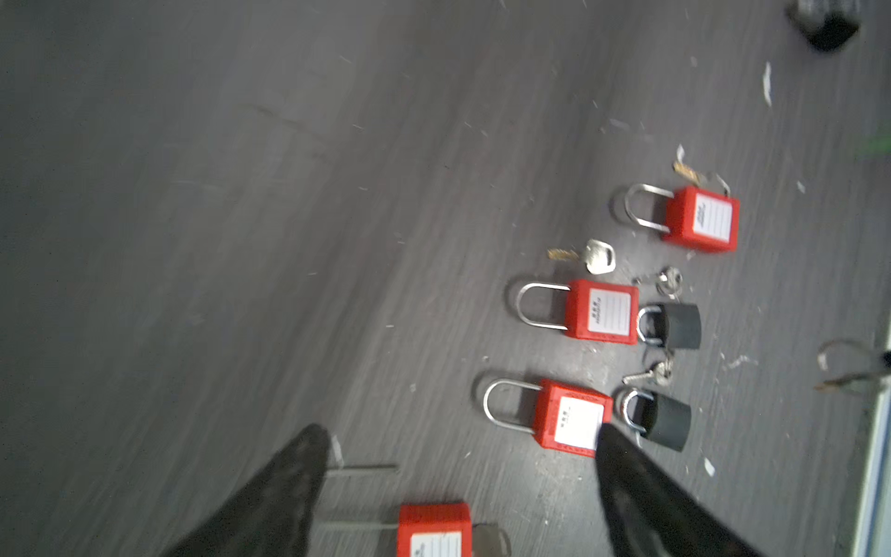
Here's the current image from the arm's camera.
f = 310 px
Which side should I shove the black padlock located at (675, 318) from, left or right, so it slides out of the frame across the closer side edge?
left

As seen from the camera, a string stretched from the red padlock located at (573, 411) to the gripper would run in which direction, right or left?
left

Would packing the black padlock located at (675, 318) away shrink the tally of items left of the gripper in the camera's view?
no

